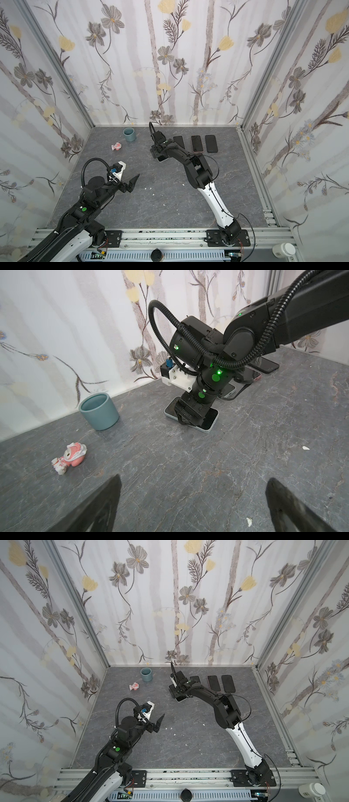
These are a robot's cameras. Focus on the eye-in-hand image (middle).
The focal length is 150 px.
What is the depth value of the surface at (197, 412)?

~317 millimetres

The phone near (210, 418) is how far from the camera?

~390 millimetres

How far is the surface at (289, 515) from me, looking through this camera?

~64 millimetres

Distance, the surface at (197, 412) to the phone near (210, 418)?

~90 millimetres

